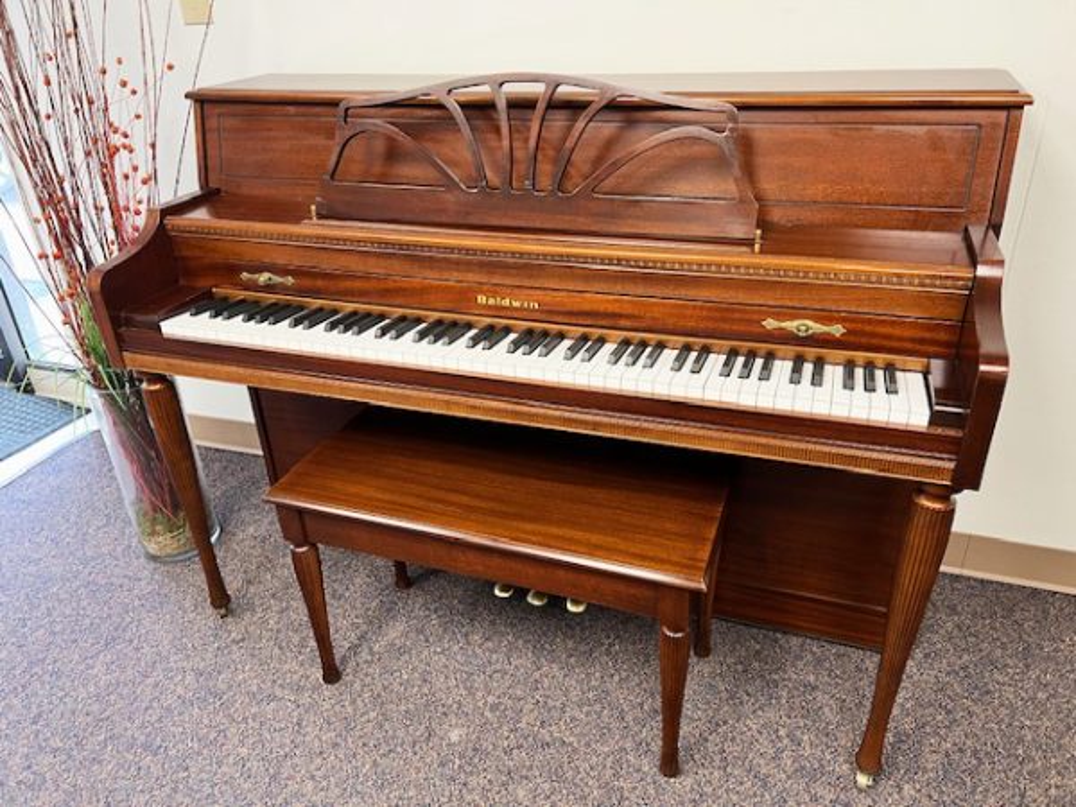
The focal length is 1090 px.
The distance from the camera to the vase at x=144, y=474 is 2.37 m.
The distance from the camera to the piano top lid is 1.90 m.
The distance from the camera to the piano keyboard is 1.72 m.
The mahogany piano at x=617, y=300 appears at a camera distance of 1.75 m.
